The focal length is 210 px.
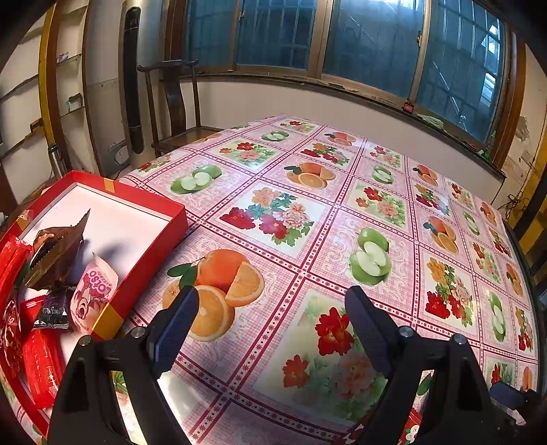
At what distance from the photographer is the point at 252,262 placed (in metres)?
0.19

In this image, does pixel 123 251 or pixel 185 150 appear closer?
pixel 123 251

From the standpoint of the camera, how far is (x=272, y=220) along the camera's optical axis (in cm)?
23.7

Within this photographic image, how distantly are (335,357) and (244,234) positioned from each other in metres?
0.15

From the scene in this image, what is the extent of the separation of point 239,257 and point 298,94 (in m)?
1.25

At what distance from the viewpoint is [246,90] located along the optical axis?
3.965 ft

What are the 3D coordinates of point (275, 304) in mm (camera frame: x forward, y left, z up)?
(163, -2, -61)

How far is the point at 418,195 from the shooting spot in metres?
0.34

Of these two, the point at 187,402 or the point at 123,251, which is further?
the point at 123,251

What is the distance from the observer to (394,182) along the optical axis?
359mm

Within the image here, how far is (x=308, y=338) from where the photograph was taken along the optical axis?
144mm

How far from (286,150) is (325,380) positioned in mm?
380

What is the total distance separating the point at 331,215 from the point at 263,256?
10.9cm

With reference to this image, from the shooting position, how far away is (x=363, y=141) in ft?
1.62

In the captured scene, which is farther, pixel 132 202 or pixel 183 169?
pixel 183 169

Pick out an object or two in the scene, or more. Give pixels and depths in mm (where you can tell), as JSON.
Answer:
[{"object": "brown wrapper", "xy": [58, 253]}, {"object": "pink pack", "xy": [92, 294]}, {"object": "small dark packet", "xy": [55, 310]}, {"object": "wooden chair", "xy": [174, 110], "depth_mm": 1047}, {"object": "red box", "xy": [150, 253], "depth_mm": 150}]

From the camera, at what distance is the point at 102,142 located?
1.31 meters

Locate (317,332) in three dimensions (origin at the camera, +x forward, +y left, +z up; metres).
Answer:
(0.148, -0.035, -0.080)
